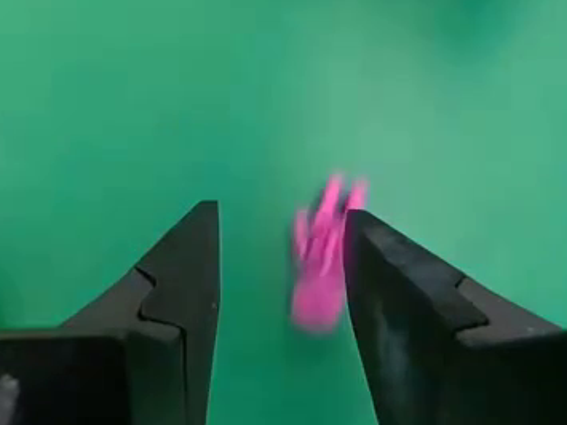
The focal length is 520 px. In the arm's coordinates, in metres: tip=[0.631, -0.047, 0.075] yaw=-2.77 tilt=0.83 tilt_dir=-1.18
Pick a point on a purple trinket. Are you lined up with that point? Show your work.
Purple trinket: at (321, 256)
Spot straight below the gripper: (277, 267)
Error right in the image ≈ 0.012 m
Error up in the image ≈ 0.003 m
Image right, in the arm's axes = (cos(yaw), sin(yaw)) = (cos(-2.77), sin(-2.77)) = (-0.932, -0.363)
Image up, in the arm's axes = (-sin(yaw), cos(yaw)) = (0.363, -0.932)
Move = error right × image right + error up × image up = 0.012 × (-0.932, -0.363) + 0.003 × (0.363, -0.932) = (-0.010, -0.007) m
Goal = tip + move = (0.631, -0.047) + (-0.010, -0.007) = (0.621, -0.054) m
Distance to move = √((-0.010)² + (-0.007)²) = 0.012 m
Lined up (within 0.02 m)? 0.012 < 0.02, so yes
